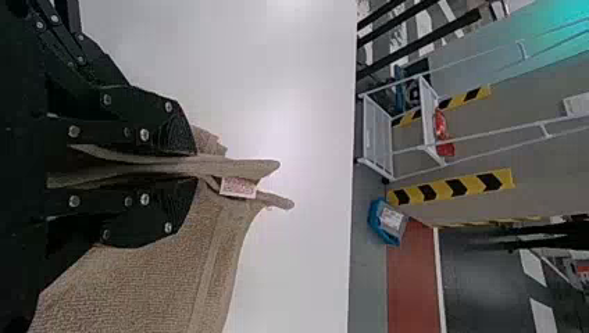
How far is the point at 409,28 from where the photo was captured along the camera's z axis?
3647 millimetres

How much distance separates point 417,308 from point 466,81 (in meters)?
1.704

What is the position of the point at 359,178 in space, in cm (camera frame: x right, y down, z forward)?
(41.1, 8.9, 206.8)

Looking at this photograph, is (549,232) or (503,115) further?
(549,232)

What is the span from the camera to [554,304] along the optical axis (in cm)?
631.0

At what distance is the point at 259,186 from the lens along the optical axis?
0.380 m

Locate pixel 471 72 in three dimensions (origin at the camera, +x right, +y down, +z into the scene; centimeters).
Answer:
(117.3, -62.9, 203.4)

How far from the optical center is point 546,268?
669.9cm

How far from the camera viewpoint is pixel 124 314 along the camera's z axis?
0.774 ft

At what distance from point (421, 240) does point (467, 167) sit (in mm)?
938

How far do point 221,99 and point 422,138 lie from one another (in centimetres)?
207.9

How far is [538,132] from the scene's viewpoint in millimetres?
1676

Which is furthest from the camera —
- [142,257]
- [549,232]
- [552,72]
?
[549,232]

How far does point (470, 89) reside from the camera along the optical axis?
82.28 inches

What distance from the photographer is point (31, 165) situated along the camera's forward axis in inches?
4.39

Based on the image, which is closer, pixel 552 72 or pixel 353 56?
pixel 353 56

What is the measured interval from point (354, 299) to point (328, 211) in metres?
1.517

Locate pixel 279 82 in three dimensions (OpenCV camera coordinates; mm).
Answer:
(-29, -125, 454)

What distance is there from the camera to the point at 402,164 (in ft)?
7.195

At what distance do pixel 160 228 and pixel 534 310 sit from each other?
6645 mm

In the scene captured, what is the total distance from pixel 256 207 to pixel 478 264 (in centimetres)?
393.3

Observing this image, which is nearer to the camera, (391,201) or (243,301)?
(243,301)

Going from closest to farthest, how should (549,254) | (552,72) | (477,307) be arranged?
(552,72) → (477,307) → (549,254)
